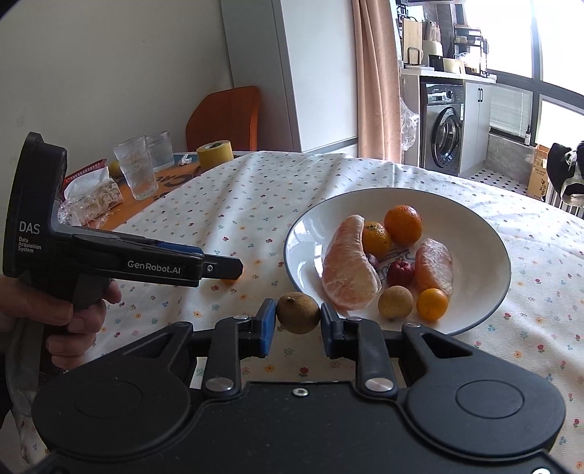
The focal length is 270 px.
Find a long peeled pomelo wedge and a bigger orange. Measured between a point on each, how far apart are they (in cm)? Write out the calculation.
Long peeled pomelo wedge: at (351, 283), depth ≈ 20.3 cm
Bigger orange: at (402, 221), depth ≈ 25.0 cm
Offset in the image plane ≈ 7.9 cm
Depth offset = 25.0 - 20.3 = 4.7 cm
Total distance = √(offset in the image plane² + depth offset²) = √(7.9² + 4.7²) = 9.2 cm
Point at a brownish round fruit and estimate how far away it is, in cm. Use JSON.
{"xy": [296, 310], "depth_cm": 12.4}
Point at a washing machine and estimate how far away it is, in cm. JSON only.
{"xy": [442, 101], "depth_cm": 140.6}
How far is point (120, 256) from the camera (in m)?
0.13
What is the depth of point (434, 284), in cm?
20.1
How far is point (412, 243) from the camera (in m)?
0.26
